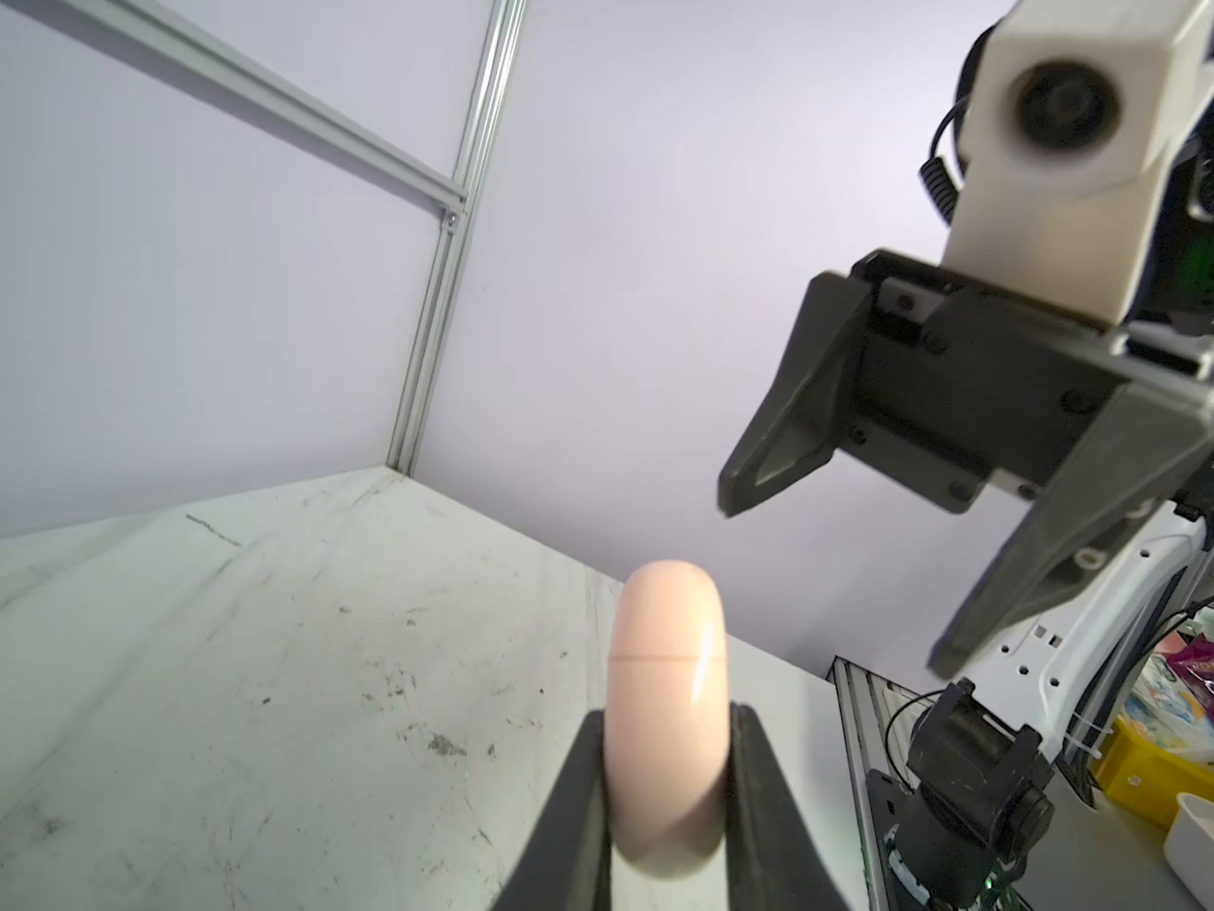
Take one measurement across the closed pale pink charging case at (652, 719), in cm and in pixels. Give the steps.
True size ~ 1.9 cm
Edge pixels: (605, 719), (730, 719)
Apparent size = 730 - 605 = 125 px
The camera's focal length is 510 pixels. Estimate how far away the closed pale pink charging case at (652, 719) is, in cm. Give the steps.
Distance = focal length * true size / apparent size = 510 * 1.9 / 125 = 7.8 cm
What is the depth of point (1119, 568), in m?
0.366
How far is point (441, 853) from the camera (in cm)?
30.4
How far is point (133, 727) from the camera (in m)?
0.307
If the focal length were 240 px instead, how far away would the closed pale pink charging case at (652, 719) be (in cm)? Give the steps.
Distance = focal length * true size / apparent size = 240 * 1.9 / 125 = 3.6 cm
